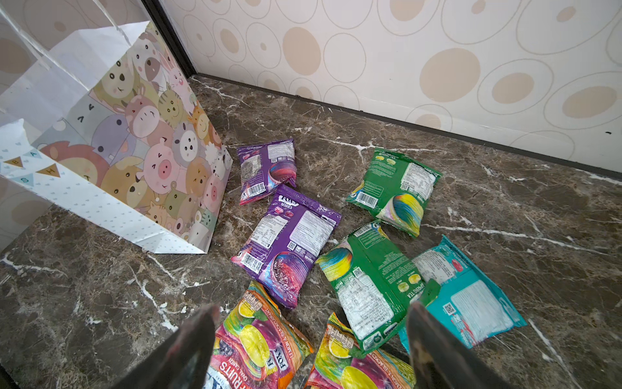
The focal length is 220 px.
[request] Would nudging the camera rightward bring the teal packet at (471, 307) closer to the middle of the view?
[reply] yes
[request] If the gripper closed right now aiming at the teal packet at (471, 307), on which side of the gripper, from the camera's view, would the teal packet at (471, 307) be left behind, right or left?
[reply] right
[request] If you swept your eyes up from the bottom edge of the picture, which of the green packet at (394, 191) or the teal packet at (471, 307) would you come to first?
[reply] the teal packet
[request] If the photo were flipped upside down, which of the teal packet at (471, 307) or the green packet at (394, 191) would end up nearer the top edge?
[reply] the teal packet
[request] A lid slides in horizontally and hides the fruit-print packet at (262, 349) only after hiding the green packet at (394, 191). From which side of the image does it enter: left or right?
[reply] right
